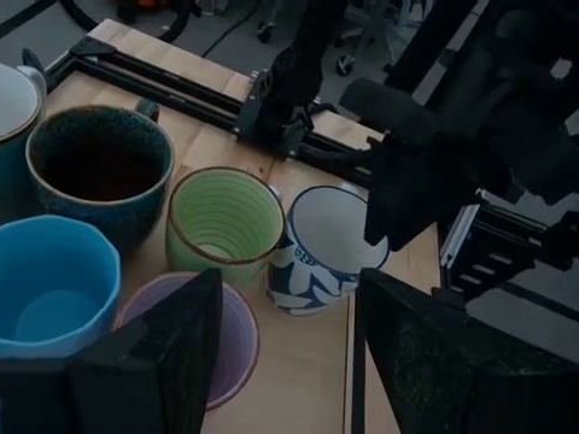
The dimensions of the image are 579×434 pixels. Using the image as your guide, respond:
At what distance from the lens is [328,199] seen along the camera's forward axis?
0.333 m

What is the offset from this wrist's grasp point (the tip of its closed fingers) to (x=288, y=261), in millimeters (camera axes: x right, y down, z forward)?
(-3, 14, 197)

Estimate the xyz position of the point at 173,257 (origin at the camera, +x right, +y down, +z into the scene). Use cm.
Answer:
(-8.8, 3.1, 28.9)

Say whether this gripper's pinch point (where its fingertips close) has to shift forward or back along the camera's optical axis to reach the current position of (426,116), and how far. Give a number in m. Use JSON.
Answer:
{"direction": "forward", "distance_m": 0.120}

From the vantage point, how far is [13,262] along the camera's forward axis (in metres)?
0.244

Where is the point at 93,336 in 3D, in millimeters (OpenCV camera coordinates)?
(-116, 71, 221)

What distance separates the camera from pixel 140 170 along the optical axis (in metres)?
0.323

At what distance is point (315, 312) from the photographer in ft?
1.176

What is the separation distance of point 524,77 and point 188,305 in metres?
0.255

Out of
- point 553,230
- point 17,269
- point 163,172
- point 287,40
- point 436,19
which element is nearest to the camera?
point 17,269

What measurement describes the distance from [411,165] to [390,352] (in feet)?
0.675

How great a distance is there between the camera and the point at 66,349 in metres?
0.211

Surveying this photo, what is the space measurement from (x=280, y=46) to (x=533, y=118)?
8.844 ft

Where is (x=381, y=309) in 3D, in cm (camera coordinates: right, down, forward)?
(2.1, 2.1, 9.1)

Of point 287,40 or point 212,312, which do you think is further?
point 287,40

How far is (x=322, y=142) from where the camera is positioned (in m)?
0.770

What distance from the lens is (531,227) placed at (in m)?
0.830

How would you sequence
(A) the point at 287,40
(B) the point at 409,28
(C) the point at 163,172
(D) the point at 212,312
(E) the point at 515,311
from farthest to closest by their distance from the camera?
(B) the point at 409,28 > (A) the point at 287,40 > (E) the point at 515,311 > (C) the point at 163,172 > (D) the point at 212,312

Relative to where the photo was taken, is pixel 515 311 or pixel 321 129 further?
pixel 515 311

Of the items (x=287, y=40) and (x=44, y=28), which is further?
(x=287, y=40)

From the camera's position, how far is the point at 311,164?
2.422ft

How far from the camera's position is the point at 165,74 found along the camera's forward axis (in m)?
0.730

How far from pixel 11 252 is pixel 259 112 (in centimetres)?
51.6

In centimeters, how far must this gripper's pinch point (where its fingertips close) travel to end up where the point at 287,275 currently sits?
20.8

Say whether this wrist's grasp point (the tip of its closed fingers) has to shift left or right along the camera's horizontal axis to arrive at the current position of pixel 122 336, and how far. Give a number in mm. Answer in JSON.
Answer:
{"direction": "left", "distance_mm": 31}

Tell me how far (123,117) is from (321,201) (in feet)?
0.574

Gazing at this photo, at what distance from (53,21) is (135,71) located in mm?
1896
